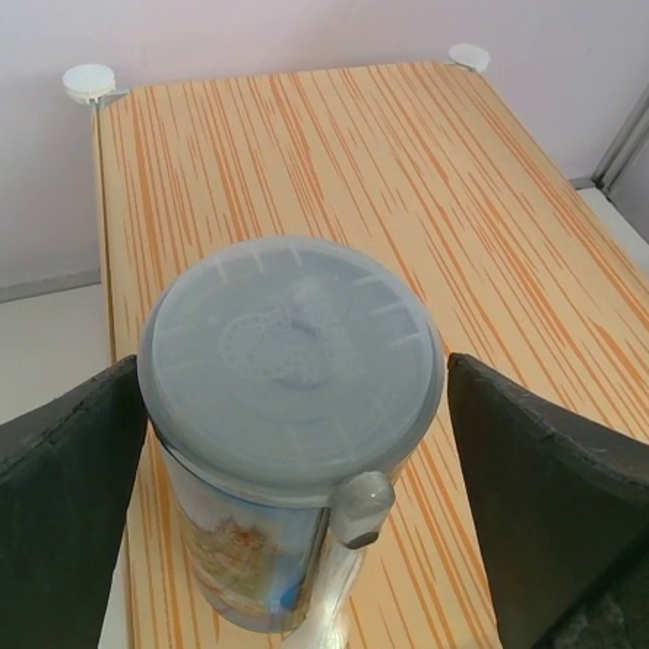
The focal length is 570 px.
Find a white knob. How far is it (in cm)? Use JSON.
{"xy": [88, 82], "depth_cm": 40.3}
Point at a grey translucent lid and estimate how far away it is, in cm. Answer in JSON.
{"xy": [293, 360], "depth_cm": 11.4}
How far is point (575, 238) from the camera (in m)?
0.351
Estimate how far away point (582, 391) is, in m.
0.285
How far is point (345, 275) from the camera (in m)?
0.129
